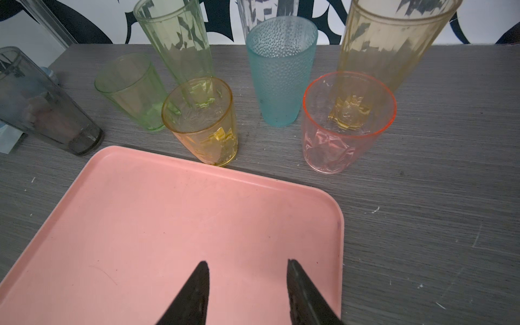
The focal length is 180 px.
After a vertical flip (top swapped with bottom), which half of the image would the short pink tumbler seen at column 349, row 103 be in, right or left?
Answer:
right
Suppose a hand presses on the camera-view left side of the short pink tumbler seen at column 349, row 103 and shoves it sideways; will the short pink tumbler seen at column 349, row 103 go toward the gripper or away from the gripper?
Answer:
away from the gripper
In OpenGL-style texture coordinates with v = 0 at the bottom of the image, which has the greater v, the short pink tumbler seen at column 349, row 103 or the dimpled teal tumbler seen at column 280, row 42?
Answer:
the dimpled teal tumbler
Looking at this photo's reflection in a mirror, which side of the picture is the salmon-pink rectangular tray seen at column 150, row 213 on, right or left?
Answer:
right
